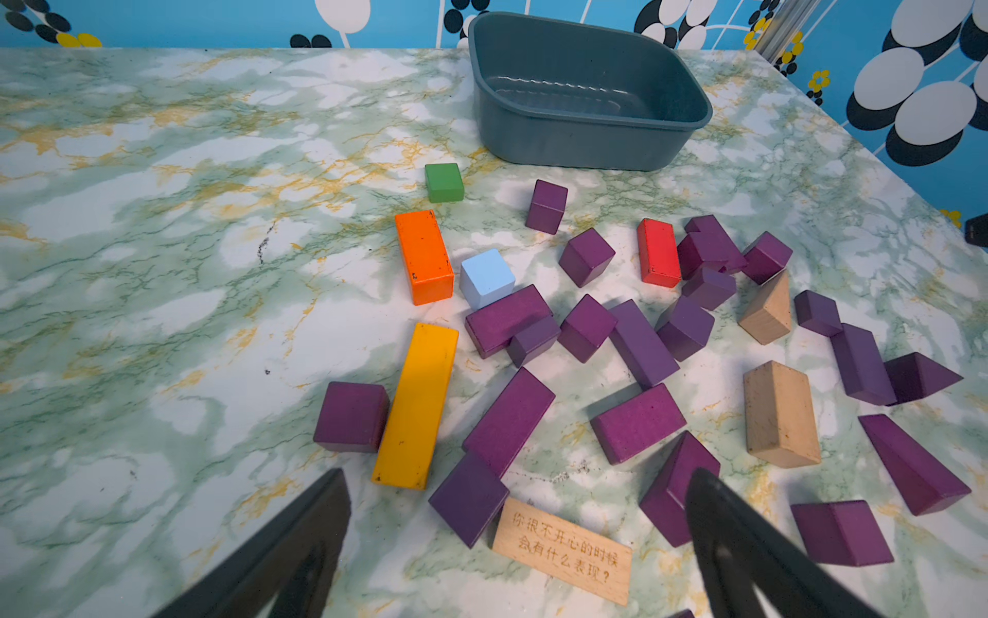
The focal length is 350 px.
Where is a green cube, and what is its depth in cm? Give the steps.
Pixel: (444, 181)
Endpoints: (443, 163), (446, 201)
Size in the image = sqrt((446 - 443)^2 + (201 - 163)^2) = 38 px
Real size ≈ 3.3 cm
Distance = focal length * real size / size in the image = 350 * 3.3 / 38 = 30.4 cm
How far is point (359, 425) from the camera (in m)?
0.183
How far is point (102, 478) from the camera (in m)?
0.175
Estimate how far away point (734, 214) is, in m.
0.381
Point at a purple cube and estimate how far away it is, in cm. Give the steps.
Pixel: (355, 404)
Endpoints: (321, 409), (384, 426)
Size in the image = sqrt((384 - 321)^2 + (426 - 409)^2) = 65 px
Real size ≈ 3.4 cm
Distance = focal length * real size / size in the image = 350 * 3.4 / 65 = 18.3 cm
